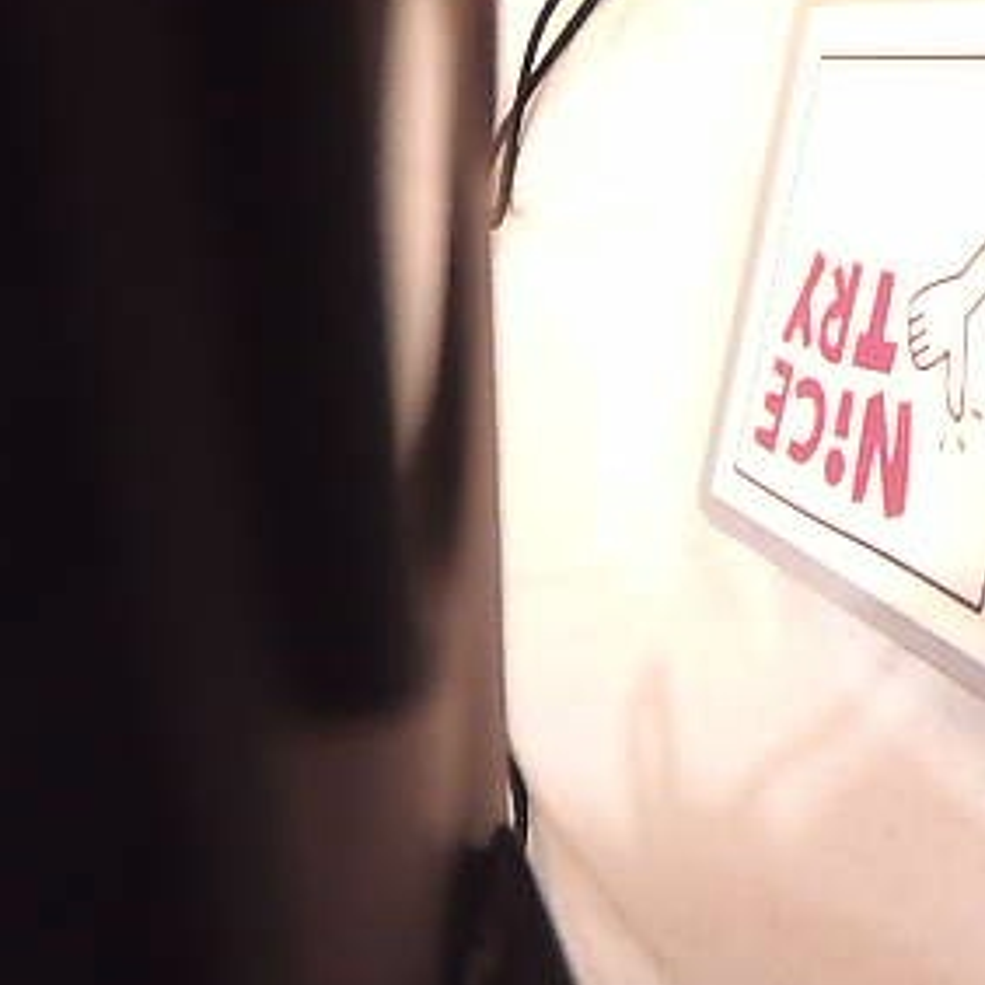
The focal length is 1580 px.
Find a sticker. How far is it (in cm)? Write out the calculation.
Position in the image: (948, 148)
Opposite edges: (852, 583), (982, 0)
Span in pixels = √((982 − 852)² + (583 − 0)²) = 597 px
Actual span ≈ 9.1 cm
Distance from the camera = focal length × actual span ÷ span in pixels = 1580 × 9.1 ÷ 597 = 24.1 cm
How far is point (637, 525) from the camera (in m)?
0.370
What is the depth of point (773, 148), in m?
0.292
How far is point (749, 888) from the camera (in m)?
0.300
